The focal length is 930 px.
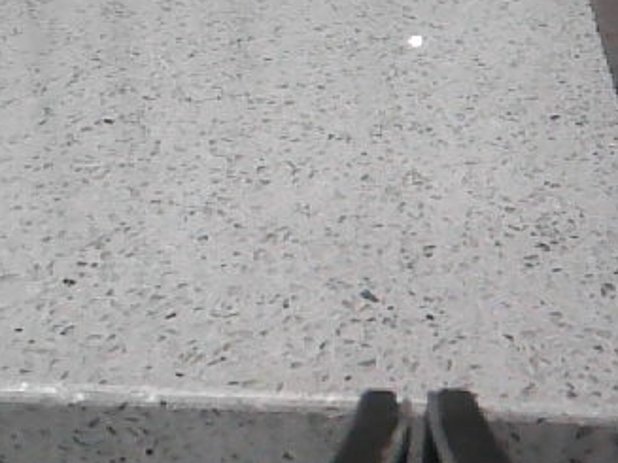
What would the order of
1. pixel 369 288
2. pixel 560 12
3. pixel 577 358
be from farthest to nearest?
pixel 560 12 → pixel 369 288 → pixel 577 358

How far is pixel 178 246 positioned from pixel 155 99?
0.235ft

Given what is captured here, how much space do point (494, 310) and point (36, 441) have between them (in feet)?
0.325

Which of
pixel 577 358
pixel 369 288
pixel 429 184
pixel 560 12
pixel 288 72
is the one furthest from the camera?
pixel 560 12

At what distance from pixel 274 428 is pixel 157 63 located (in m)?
0.149

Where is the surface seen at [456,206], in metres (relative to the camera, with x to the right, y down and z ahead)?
(0.037, -0.006, 0.235)

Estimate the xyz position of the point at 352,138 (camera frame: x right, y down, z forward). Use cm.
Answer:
(1.2, -2.6, 26.2)

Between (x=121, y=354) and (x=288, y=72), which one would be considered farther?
(x=288, y=72)

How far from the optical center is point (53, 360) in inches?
7.89

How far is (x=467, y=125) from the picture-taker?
10.44 inches

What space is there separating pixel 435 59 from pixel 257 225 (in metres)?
0.101

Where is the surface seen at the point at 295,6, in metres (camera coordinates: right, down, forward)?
(-0.005, -0.080, 0.333)

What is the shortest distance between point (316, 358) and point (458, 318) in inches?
1.28

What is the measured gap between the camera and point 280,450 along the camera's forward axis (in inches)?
7.68

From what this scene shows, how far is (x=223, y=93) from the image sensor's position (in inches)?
11.20

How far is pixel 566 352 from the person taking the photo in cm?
19.3

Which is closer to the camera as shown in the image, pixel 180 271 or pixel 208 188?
pixel 180 271

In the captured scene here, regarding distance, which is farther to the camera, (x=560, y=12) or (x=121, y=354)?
(x=560, y=12)

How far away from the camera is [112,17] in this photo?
1.075 feet

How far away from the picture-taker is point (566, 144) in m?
0.255

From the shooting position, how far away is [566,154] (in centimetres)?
25.2

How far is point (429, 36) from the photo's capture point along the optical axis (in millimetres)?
312

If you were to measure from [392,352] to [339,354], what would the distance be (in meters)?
0.011
